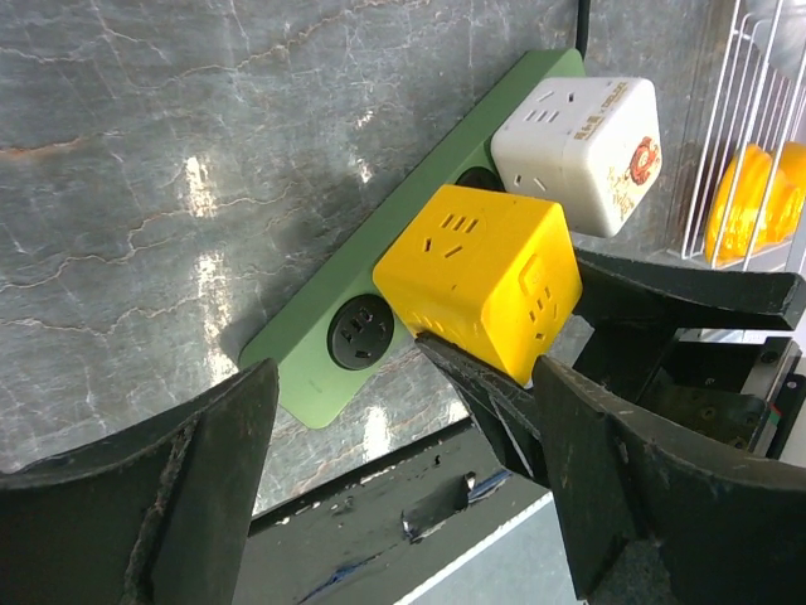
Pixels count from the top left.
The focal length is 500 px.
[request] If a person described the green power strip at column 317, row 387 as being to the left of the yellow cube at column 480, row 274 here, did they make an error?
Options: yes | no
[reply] no
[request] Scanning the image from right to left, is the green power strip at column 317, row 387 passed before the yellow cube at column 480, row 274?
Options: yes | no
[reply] no
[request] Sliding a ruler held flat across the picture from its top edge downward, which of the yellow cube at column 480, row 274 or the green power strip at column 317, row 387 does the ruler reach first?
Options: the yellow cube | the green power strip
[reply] the yellow cube
